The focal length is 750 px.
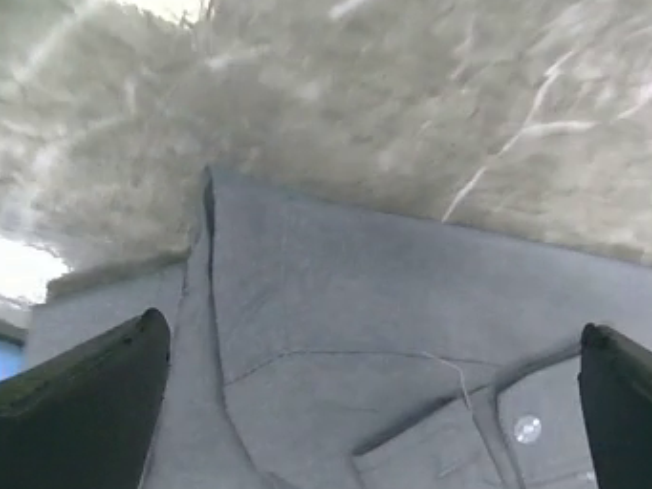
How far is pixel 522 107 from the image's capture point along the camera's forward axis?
0.898 ft

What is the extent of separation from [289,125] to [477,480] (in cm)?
15.9

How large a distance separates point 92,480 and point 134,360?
2.3 centimetres

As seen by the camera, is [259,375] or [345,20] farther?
[259,375]

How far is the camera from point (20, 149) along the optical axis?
24.2 cm

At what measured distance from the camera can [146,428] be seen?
14.1 centimetres

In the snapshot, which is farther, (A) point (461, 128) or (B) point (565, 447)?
(B) point (565, 447)

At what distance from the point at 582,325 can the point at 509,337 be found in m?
0.033

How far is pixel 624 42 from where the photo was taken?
0.276m

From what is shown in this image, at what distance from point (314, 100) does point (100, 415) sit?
15.8cm

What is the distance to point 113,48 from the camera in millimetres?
240

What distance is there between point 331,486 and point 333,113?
143 mm

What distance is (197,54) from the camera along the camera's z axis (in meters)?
0.246

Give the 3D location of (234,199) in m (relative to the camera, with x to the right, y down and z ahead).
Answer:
(-0.031, -0.015, 0.259)

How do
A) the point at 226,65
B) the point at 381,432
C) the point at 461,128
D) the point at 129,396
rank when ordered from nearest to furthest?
the point at 129,396 < the point at 226,65 < the point at 461,128 < the point at 381,432

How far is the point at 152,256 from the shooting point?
25.8cm

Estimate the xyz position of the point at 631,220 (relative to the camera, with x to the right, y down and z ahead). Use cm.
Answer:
(12.5, -1.0, 29.5)

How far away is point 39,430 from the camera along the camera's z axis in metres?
0.103

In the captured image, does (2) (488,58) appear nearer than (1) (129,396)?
No

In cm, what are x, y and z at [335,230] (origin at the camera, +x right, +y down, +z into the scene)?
(0.4, -0.5, 26.9)

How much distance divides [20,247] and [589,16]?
8.45 inches

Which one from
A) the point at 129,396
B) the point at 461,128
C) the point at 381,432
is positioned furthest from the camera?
the point at 381,432

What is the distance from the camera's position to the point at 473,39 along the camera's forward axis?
26.3cm
